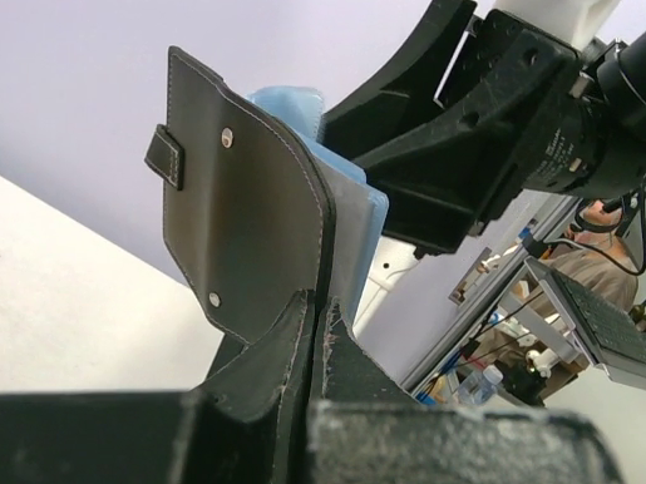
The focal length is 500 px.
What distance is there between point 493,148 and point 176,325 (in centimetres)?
63.4

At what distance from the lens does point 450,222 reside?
226mm

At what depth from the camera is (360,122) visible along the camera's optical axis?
0.24 m

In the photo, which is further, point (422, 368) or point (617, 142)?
point (422, 368)

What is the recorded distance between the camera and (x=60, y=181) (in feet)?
2.76

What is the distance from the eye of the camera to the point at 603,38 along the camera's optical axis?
785 millimetres

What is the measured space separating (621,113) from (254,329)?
21.0 centimetres

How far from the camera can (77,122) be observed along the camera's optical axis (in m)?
0.81

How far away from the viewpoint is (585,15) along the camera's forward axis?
0.20 meters

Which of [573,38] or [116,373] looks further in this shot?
[116,373]

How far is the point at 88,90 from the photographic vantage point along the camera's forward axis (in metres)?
0.79

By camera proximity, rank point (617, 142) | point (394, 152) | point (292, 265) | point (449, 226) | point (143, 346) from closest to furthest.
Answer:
point (292, 265) → point (394, 152) → point (449, 226) → point (617, 142) → point (143, 346)

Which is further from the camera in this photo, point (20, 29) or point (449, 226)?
point (20, 29)

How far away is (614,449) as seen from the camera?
2431 mm

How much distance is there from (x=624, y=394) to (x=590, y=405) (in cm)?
20.0

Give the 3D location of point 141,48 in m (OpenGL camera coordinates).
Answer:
(-0.281, 0.300, -0.769)

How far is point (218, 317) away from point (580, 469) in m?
0.17

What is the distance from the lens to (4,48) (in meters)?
0.78

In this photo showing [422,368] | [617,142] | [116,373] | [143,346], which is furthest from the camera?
[422,368]

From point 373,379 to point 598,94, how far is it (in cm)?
23.9

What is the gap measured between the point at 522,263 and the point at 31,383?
2.285 feet

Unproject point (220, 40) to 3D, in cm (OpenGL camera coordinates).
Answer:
(-15.7, 30.8, -76.0)

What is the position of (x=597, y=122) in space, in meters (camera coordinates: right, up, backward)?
(0.139, 0.061, -0.245)
